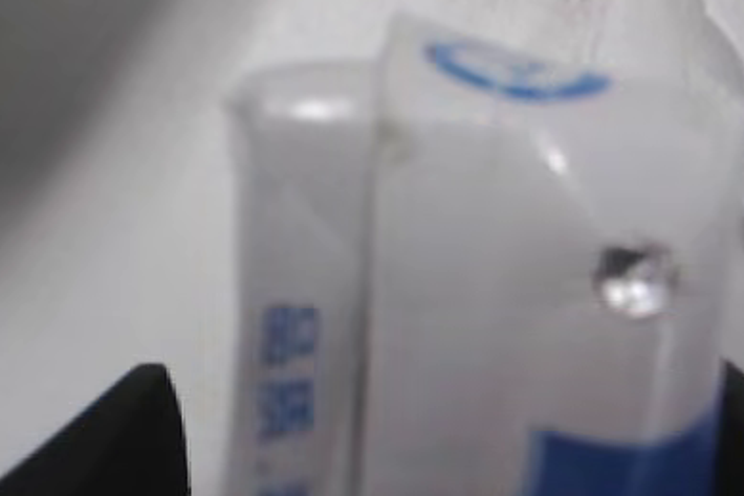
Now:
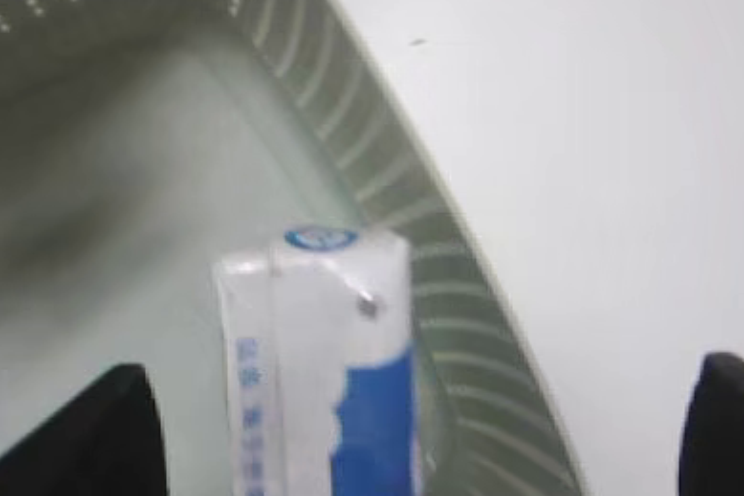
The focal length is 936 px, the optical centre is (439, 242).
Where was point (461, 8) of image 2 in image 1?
out of view
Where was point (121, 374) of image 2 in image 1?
on the gripper
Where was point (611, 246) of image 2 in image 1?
out of view
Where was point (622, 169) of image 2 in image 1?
out of view
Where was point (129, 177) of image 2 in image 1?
out of view
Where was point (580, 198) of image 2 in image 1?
out of view
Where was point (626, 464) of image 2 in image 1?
out of view
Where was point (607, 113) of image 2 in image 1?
out of view
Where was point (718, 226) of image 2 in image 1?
out of view
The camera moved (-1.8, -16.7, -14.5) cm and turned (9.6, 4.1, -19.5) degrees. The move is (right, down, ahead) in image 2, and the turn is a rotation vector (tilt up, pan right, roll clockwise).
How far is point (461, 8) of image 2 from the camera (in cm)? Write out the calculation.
In image 1: out of view, so can't triangulate
Depth by eye ≈ 32.3 cm
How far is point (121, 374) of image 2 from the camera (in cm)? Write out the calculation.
In image 1: it moves with the camera, so can't triangulate
Depth by eye ≈ 11.4 cm
